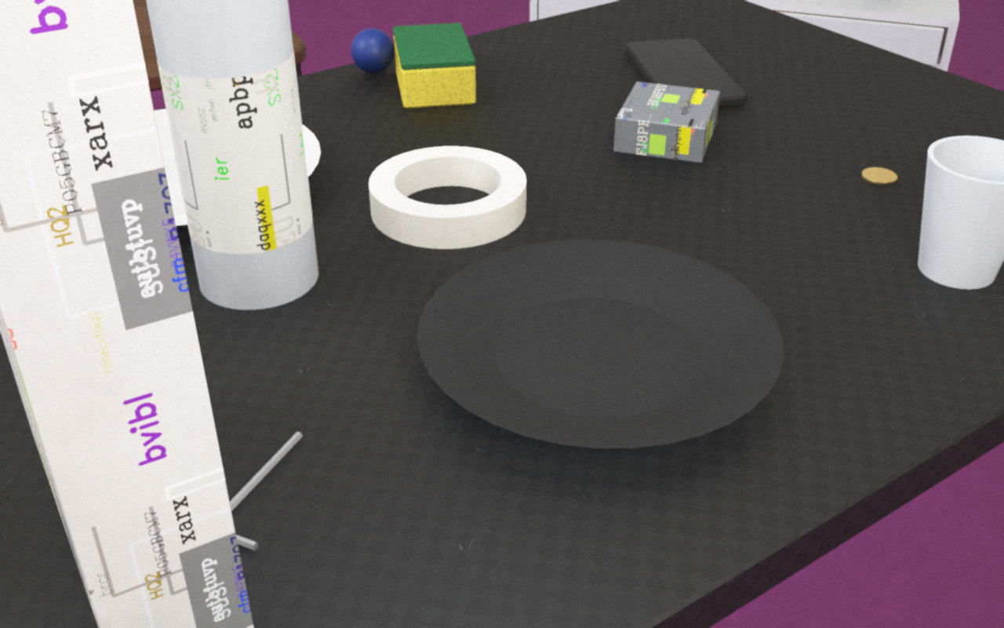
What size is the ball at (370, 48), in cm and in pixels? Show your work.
Actual size ~ 3.9 cm
Edge pixels: (357, 35), (388, 66)
Size in the image = sqrt((388 - 357)**2 + (66 - 35)**2) = 44 px
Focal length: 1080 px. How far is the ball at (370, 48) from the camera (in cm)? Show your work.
Depth = focal length * actual size / size in the image = 1080 * 3.9 / 44 = 95.7 cm
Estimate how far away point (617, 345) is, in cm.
62.8
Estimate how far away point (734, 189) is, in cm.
80.1
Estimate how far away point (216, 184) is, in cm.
62.0
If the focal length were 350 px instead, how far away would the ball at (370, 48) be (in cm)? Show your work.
Depth = focal length * actual size / size in the image = 350 * 3.9 / 44 = 31.0 cm
